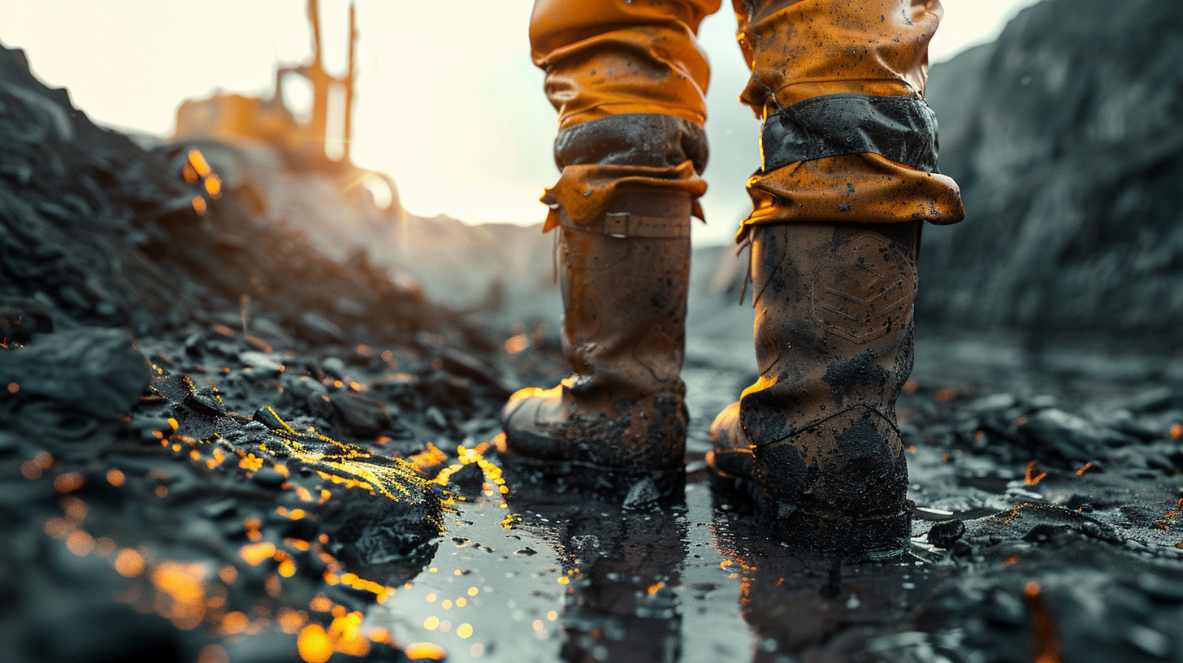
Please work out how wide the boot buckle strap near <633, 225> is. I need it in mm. 24 mm
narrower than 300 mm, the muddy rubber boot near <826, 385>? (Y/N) Y
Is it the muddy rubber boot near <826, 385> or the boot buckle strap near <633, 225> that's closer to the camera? The muddy rubber boot
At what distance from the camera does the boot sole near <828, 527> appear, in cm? 59 cm
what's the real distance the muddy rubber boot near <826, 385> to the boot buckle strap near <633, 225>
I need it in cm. 26 cm
